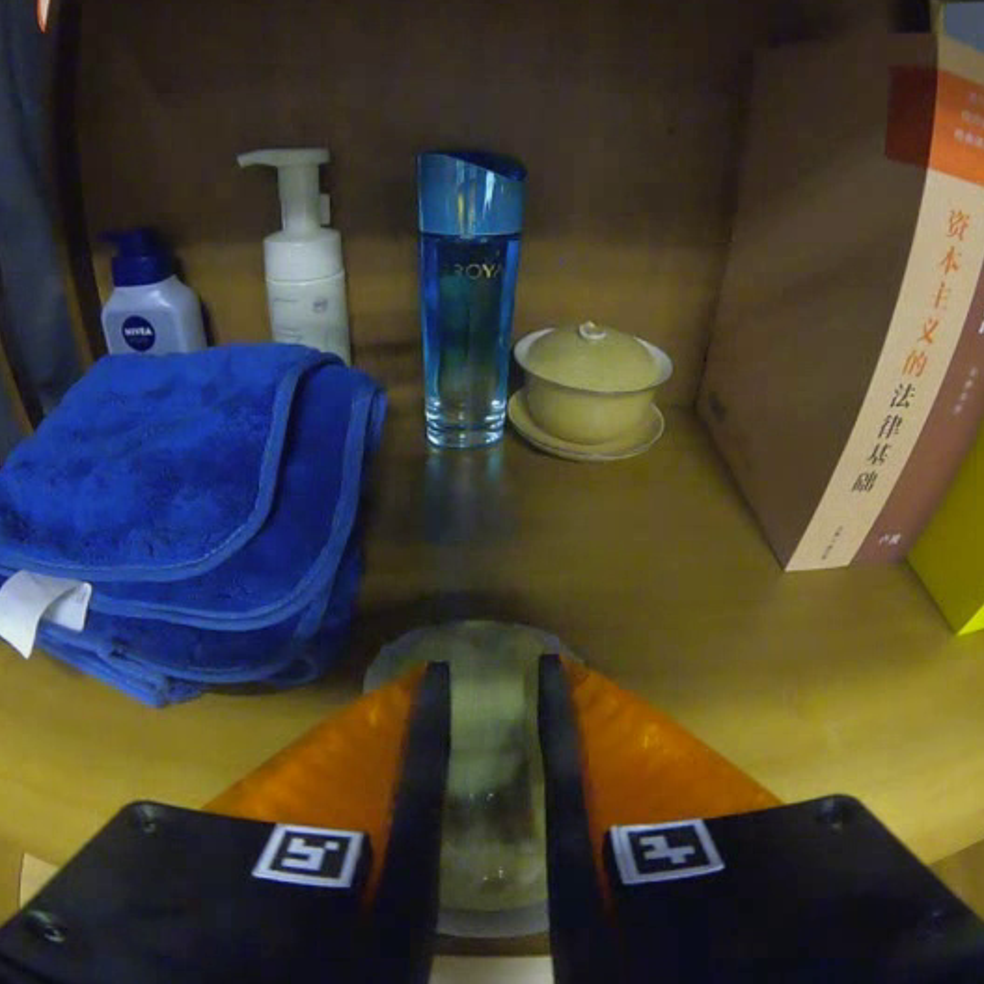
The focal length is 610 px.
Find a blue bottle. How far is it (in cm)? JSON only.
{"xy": [474, 179], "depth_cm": 26.7}
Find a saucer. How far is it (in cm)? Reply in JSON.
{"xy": [640, 440], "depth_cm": 34.1}
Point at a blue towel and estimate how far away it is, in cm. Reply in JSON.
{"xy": [176, 496], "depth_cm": 20.0}
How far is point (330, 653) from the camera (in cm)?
20.7
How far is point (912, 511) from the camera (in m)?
0.25
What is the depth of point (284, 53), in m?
0.28
